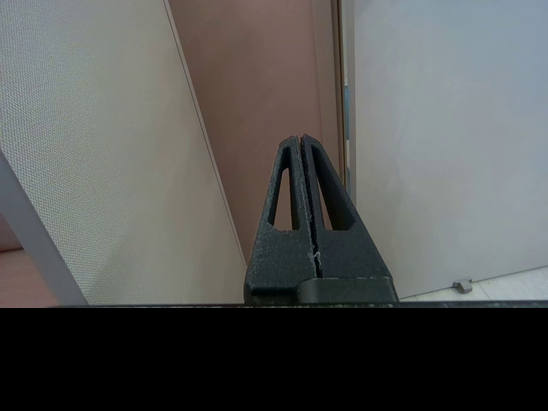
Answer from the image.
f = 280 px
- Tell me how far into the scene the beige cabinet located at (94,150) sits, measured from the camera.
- 22.5 cm
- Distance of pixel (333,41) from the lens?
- 51.3 cm
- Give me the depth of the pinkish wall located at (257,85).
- 57.8 cm
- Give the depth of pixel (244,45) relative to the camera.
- 53.6 cm
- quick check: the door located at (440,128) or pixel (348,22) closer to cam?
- pixel (348,22)
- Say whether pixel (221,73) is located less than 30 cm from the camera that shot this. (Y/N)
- N
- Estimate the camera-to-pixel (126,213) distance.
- 25.7 cm
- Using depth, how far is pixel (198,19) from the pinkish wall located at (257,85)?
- 16.4 cm
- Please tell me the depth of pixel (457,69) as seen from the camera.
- 50.6 cm
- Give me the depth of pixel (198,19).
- 51.0 cm
